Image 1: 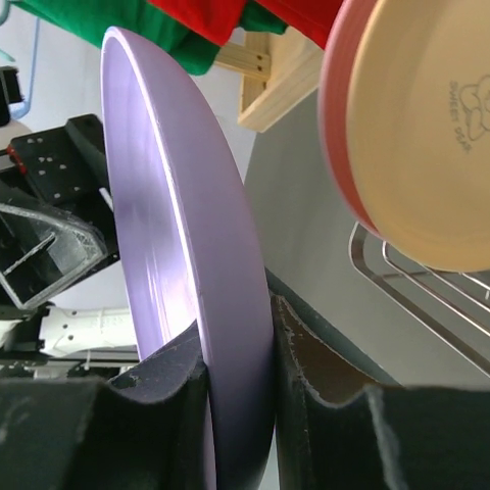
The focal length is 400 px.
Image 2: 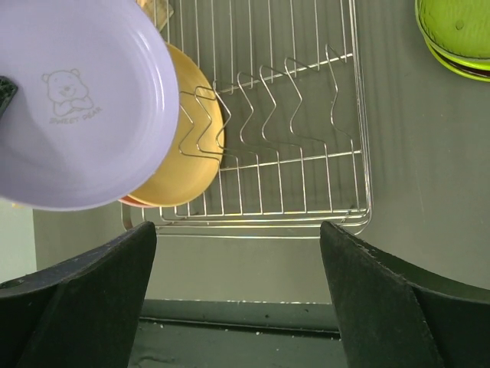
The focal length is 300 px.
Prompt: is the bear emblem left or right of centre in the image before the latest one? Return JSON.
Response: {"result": "right"}

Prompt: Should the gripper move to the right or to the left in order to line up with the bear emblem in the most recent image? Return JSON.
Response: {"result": "left"}

